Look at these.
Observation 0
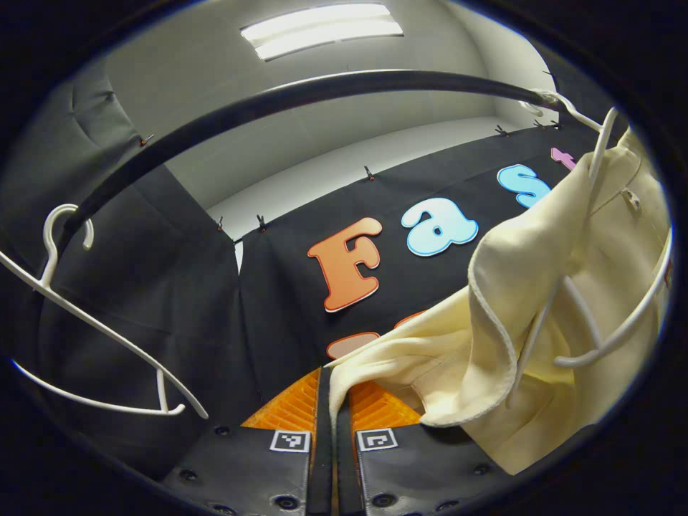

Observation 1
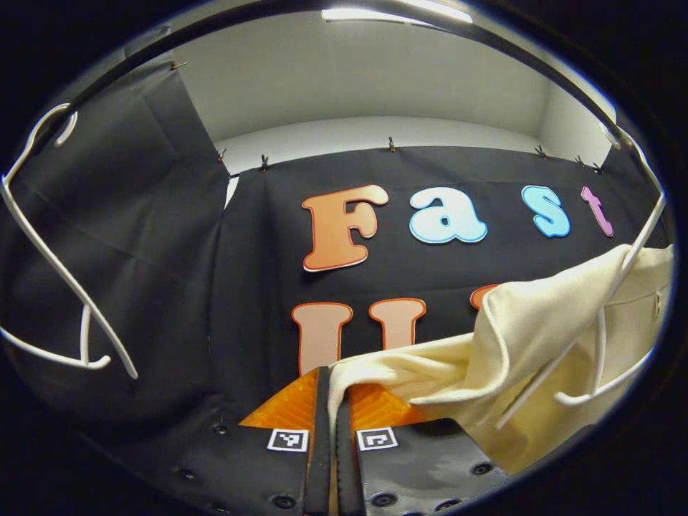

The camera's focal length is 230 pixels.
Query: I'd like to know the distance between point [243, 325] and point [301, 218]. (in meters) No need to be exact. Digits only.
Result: 0.42
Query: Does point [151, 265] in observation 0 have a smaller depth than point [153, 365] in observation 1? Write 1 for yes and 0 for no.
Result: 0
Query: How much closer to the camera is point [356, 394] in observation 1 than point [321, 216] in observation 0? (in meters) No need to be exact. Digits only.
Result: 0.82
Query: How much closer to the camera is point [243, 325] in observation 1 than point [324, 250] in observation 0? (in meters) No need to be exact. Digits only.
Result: 0.23
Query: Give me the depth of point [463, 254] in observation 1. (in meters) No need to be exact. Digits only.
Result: 0.55
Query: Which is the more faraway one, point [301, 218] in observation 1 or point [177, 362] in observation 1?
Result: point [301, 218] in observation 1
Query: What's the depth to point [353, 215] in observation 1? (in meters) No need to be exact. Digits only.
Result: 0.70
